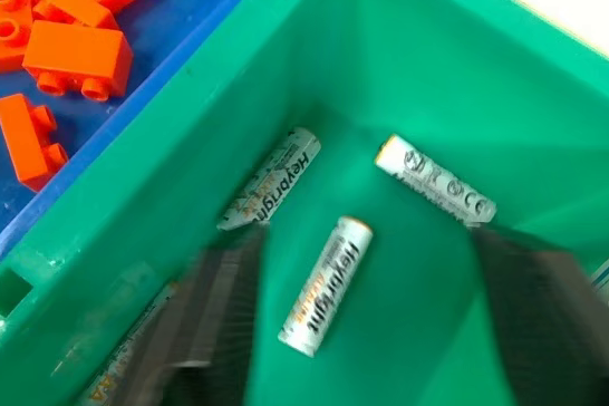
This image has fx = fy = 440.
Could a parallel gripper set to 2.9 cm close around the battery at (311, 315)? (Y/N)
Y.
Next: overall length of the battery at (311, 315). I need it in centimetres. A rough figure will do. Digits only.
5
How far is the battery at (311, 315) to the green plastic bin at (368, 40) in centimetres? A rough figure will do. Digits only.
9
